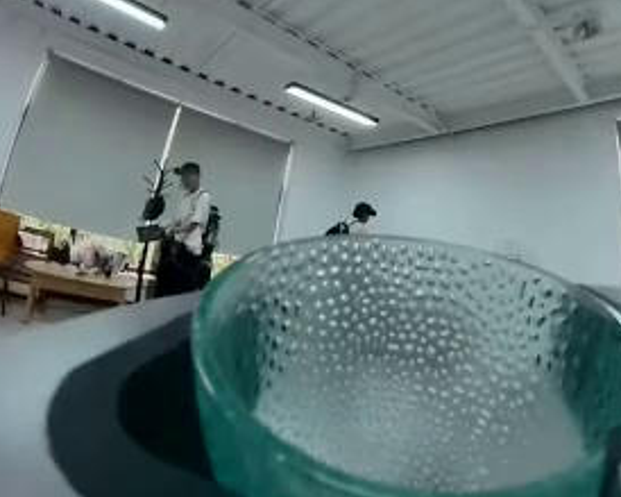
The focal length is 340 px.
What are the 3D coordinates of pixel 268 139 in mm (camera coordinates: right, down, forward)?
(-664, -1559, 5007)

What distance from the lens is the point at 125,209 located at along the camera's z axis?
4.17 meters

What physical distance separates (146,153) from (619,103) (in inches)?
217.42

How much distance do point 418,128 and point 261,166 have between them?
7.642ft

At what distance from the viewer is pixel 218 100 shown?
4415 mm

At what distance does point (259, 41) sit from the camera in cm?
270.9

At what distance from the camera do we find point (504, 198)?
347.8 centimetres

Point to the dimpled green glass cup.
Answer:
(413,441)

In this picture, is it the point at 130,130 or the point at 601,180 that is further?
the point at 130,130

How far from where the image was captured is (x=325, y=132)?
537.0 cm

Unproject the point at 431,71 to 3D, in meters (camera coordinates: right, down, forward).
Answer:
(1.146, -1.714, 2.895)

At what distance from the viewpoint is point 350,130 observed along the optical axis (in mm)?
5231

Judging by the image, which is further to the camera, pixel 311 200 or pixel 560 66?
pixel 311 200

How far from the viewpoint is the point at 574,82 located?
2.17 meters

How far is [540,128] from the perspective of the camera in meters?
3.08

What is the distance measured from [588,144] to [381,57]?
2405 millimetres

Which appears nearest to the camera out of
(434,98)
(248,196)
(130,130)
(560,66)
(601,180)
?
(560,66)

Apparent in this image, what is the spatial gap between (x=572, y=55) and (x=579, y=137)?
1.05m
